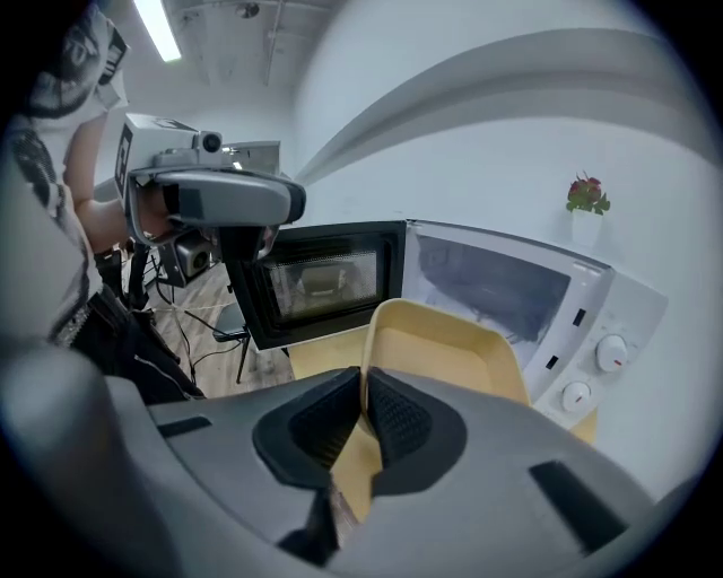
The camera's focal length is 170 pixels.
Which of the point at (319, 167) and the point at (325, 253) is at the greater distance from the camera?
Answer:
the point at (319, 167)
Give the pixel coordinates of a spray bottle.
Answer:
not in the image
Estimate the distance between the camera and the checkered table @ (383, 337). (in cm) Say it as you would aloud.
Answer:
not found
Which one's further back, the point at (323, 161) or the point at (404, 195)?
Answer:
the point at (323, 161)
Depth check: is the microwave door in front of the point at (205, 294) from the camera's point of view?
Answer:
yep
